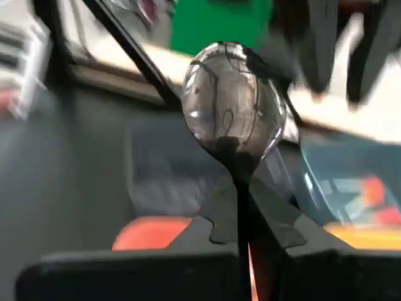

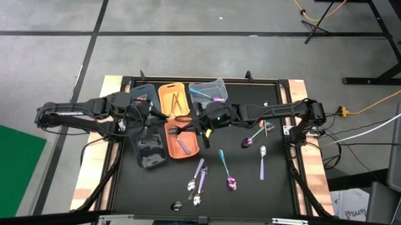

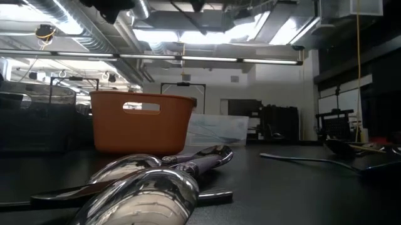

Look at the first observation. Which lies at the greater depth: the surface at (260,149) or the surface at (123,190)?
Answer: In terms of distance to the camera, between the surface at (260,149) and the surface at (123,190) the larger belongs to the surface at (123,190).
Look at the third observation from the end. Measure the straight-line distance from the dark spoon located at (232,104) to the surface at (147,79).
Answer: Straight-line distance, the dark spoon located at (232,104) to the surface at (147,79): 402 mm.
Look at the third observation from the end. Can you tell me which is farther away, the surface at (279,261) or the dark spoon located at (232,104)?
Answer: Comparing how far the surface at (279,261) and the dark spoon located at (232,104) are from the camera, the farther is the dark spoon located at (232,104).
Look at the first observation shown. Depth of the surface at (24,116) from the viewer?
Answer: Along the camera's viewing axis, the surface at (24,116) is 474 mm out.
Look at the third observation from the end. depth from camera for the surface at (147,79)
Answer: The camera is separated from the surface at (147,79) by 473 mm.
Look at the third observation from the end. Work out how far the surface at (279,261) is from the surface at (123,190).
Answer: As the crow flies, the surface at (279,261) to the surface at (123,190) is 369 mm.
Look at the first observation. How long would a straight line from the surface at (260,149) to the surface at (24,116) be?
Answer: Going straight from the surface at (260,149) to the surface at (24,116) covers 486 mm.
